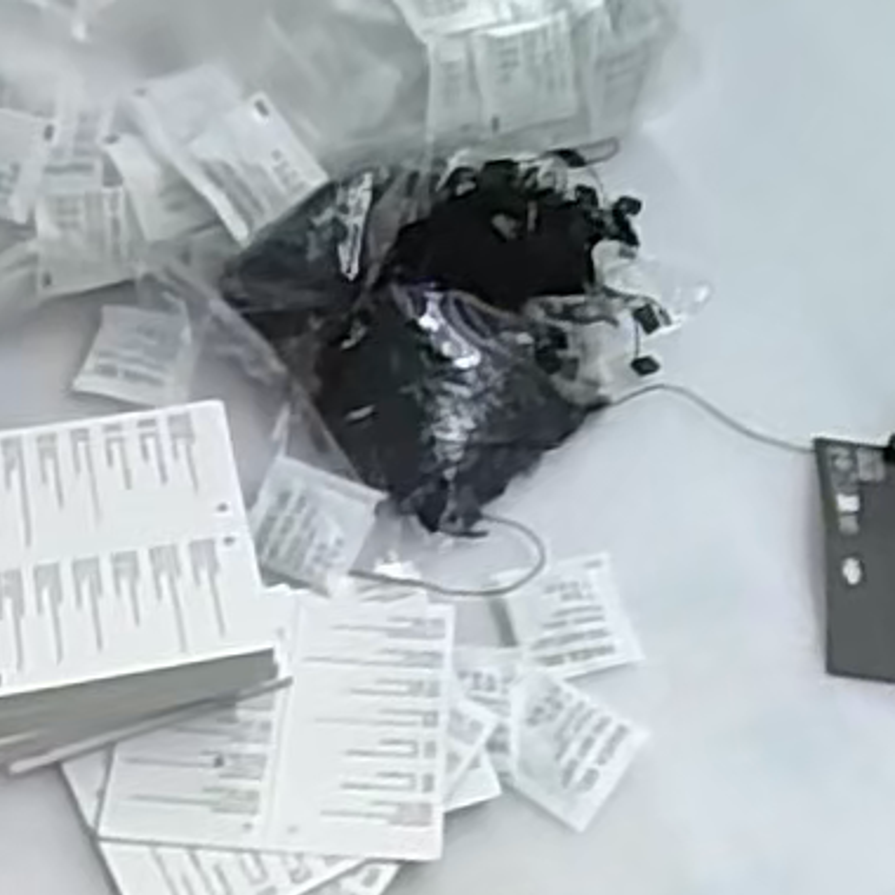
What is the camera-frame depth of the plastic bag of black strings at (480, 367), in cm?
54.4
